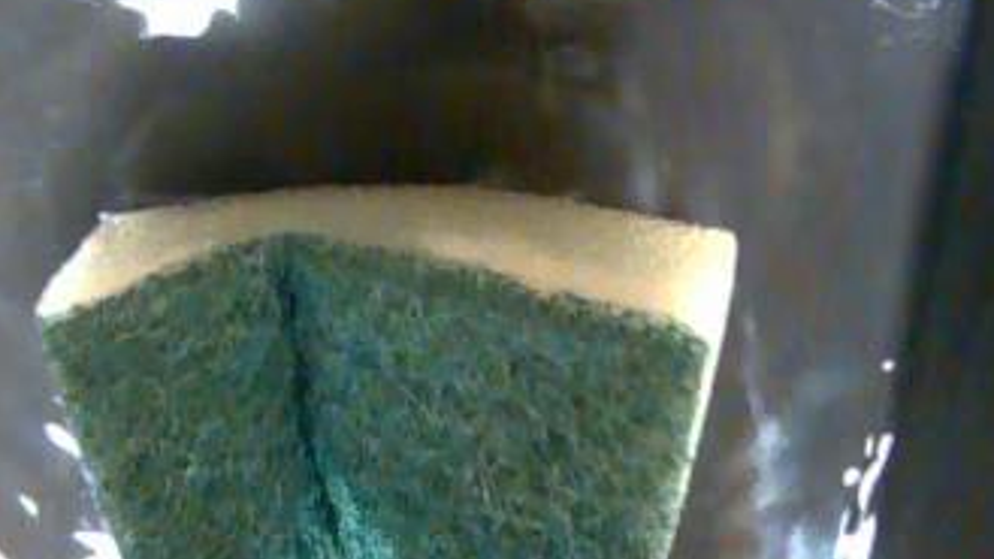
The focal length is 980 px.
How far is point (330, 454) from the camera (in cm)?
8.0
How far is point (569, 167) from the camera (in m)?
0.10
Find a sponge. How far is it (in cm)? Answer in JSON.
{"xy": [385, 370], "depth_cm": 7.5}
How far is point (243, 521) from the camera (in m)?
0.08
